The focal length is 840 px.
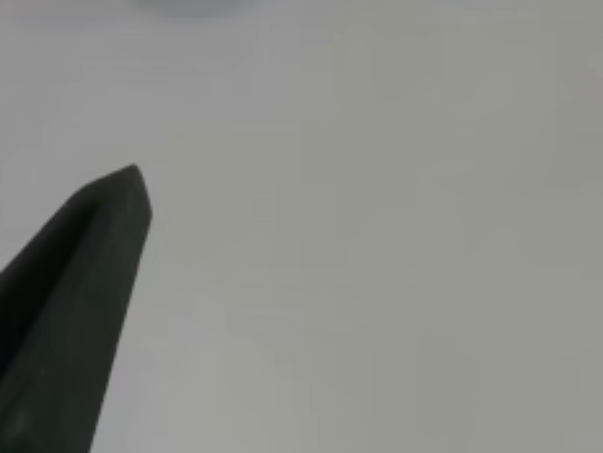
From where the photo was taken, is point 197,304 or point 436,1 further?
point 436,1

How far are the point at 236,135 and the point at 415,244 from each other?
0.11 meters

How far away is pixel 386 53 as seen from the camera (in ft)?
1.38

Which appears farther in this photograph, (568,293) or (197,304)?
(197,304)

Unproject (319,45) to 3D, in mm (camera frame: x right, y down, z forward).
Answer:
(11, -93, 432)

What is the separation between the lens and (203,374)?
11.23 inches

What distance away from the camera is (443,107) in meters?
0.38

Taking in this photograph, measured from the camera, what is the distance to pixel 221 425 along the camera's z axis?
0.882 ft

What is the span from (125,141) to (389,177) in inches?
4.89

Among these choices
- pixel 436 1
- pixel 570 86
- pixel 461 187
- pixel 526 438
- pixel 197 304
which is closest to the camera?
pixel 526 438

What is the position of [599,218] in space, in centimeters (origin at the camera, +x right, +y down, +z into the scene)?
(11.6, -0.3, 31.3)

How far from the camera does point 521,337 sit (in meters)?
0.28

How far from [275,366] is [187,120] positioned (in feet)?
0.51

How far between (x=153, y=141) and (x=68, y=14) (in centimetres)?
14.3

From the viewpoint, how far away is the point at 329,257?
12.49 inches

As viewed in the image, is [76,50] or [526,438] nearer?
[526,438]

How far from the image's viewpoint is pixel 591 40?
407mm

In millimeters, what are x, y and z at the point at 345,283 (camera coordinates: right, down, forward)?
(17, 21, 307)

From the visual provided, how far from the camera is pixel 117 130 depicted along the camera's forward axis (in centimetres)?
39.6

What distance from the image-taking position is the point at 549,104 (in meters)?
0.37

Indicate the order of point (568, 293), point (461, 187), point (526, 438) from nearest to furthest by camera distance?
1. point (526, 438)
2. point (568, 293)
3. point (461, 187)

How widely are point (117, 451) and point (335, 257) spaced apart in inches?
4.08

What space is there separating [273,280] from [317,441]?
0.237 ft
